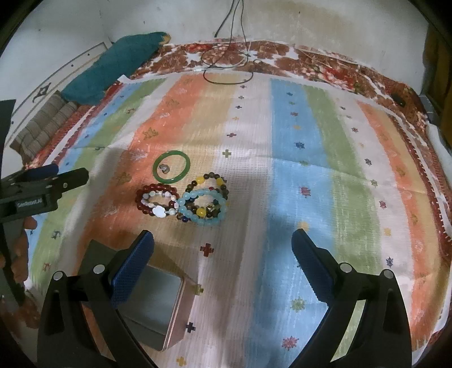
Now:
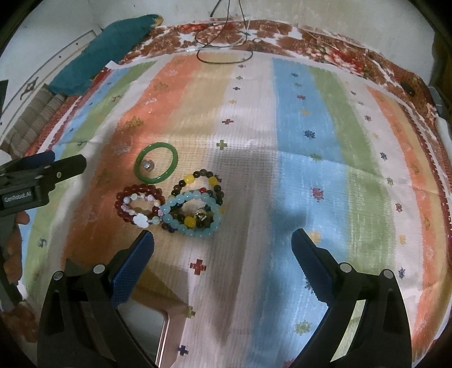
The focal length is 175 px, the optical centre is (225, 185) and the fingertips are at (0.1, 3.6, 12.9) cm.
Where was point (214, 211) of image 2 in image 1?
[221, 204]
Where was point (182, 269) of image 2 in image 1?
[193, 252]
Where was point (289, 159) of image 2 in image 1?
[281, 164]
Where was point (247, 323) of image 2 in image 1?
[248, 296]
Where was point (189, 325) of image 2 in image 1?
[197, 301]
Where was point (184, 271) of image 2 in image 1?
[195, 253]
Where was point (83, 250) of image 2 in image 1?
[101, 239]
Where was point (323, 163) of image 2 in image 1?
[310, 167]
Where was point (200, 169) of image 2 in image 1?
[209, 172]
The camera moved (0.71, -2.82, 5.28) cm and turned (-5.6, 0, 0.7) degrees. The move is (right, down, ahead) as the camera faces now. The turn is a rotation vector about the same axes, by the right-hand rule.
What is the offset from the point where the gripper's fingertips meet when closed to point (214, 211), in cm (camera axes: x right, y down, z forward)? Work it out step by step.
Match in image 1: (221, 204)
Lens distortion: small
Corrected for the turn = (221, 204) rotated by (5.6, 0, -0.7) degrees = (221, 187)
Shift in y = 187 - 211 = -24 px
Pixels from centre = 187 - 185 = 2 px
Depth = (focal length * move down - pixels from centre * move ahead) / shift = (175 * (-2.82) - 2 * 5.28) / (-24) = (-493.5 - 10.56) / (-24) = -504.06 / (-24) = 21.0 cm
Right of the camera = (x - centre x) * depth / focal length = (214 - 225) * 21.0 / 175 = -1.3 cm
Down from the camera = (y - centre y) * depth / focal length = (211 - 185) * 21.0 / 175 = 3.1 cm
From the fingertips = (right, down, depth) - fingertips = (-1.3, 3.1, 21.0) - (0.1, 3.6, 12.9) = (-1.4, -0.5, 8.1) cm
Would closing now pinch that exact spot? no
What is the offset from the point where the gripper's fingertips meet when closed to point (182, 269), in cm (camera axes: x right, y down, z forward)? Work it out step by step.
Match in image 1: (193, 252)
Lens distortion: too large to triangulate
Depth ~ 18.2 cm
Right of the camera ~ -5.0 cm
Down from the camera ~ 9.9 cm
From the fingertips = (right, down, depth) - fingertips = (-5.0, 9.9, 18.2) - (0.1, 3.6, 12.9) = (-5.1, 6.3, 5.3) cm
Would closing now pinch that exact spot? no
